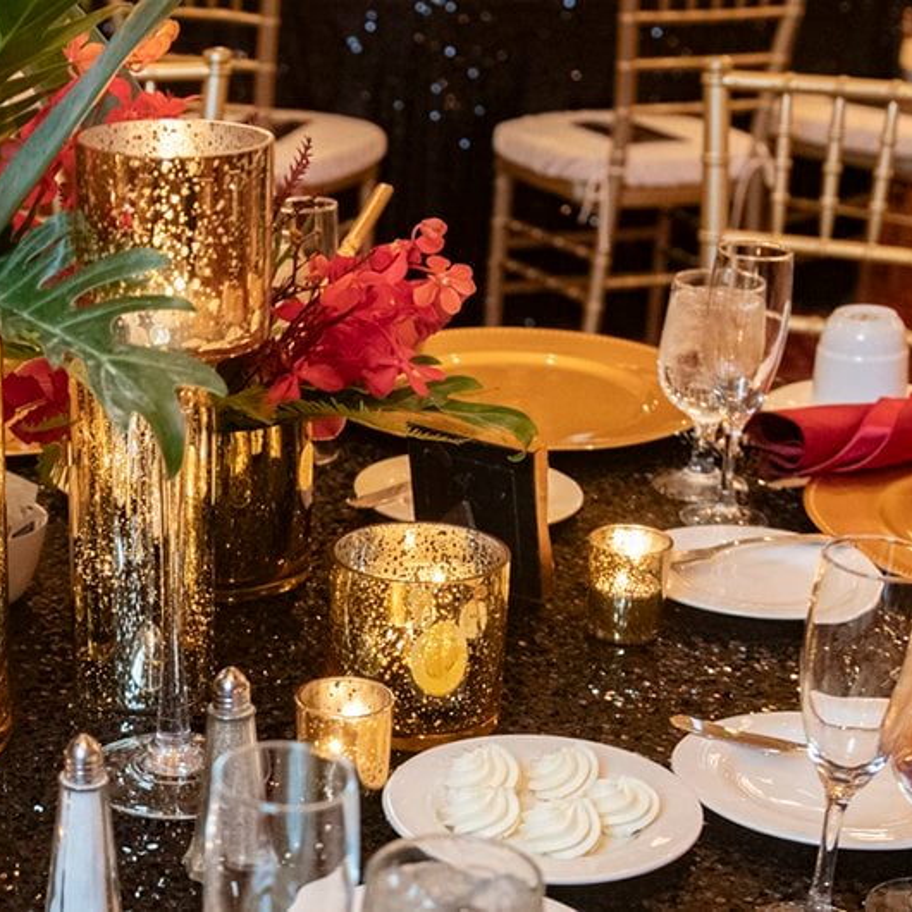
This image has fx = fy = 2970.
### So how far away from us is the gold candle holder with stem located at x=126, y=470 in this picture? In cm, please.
158.1 centimeters

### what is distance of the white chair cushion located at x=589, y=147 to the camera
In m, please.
4.096 meters

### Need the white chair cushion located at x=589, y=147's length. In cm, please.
36.0 centimeters

